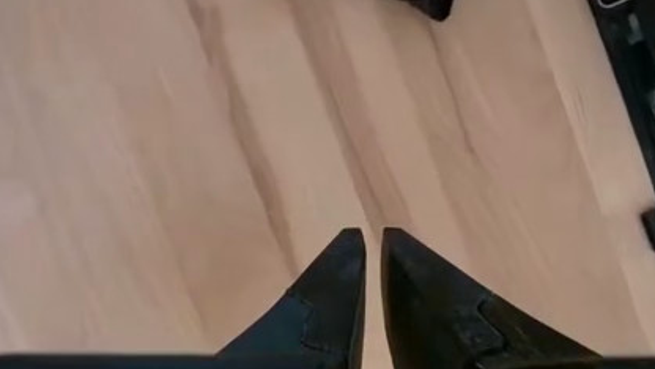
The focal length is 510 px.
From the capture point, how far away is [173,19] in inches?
9.42

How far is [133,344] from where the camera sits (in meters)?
0.227

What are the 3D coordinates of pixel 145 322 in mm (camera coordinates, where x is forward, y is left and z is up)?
(229, 81, -61)

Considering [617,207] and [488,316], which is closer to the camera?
[488,316]

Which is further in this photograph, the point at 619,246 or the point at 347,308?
the point at 619,246

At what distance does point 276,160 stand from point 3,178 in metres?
0.118

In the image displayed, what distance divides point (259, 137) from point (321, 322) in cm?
18.8

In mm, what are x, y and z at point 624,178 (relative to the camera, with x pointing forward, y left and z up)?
(306, -180, 3)

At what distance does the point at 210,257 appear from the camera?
9.38 inches

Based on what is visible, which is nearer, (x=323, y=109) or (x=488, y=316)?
(x=488, y=316)

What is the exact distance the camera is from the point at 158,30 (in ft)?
0.778

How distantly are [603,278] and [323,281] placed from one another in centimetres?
27.6

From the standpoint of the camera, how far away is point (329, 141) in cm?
25.7

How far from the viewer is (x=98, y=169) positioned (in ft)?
0.745

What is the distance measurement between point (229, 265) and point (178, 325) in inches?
1.35

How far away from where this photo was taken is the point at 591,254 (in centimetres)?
29.7

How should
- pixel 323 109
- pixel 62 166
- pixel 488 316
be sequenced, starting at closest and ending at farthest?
pixel 488 316 → pixel 62 166 → pixel 323 109

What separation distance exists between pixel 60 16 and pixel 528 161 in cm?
25.0

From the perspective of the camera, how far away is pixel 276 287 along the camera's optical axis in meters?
0.246

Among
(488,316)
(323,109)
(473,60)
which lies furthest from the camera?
(473,60)

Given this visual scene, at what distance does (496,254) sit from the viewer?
0.279 m

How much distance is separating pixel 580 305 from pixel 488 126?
0.116 m

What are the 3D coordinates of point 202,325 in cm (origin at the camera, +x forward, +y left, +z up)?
(23.6, 5.7, -6.4)
